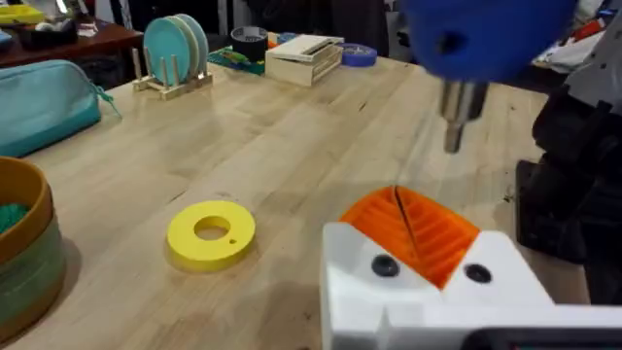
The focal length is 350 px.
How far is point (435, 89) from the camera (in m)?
0.777
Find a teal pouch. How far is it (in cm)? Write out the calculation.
Pixel: (44, 102)
Opposite edges: (51, 60), (51, 144)
Apparent size = 144 - 60 = 84 px
Actual size ≈ 12.0 cm
Depth = focal length × actual size / apparent size = 350 × 12.0 / 84 = 50.0 cm
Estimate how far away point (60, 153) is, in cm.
48.6
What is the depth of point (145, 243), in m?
0.367
